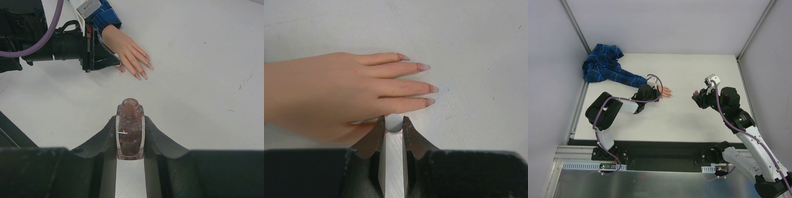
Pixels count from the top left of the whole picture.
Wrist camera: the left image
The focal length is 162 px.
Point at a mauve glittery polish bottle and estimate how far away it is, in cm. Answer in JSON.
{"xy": [131, 128], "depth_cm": 11.2}
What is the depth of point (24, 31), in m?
0.26
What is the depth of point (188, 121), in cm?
38.0
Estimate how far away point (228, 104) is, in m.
0.38
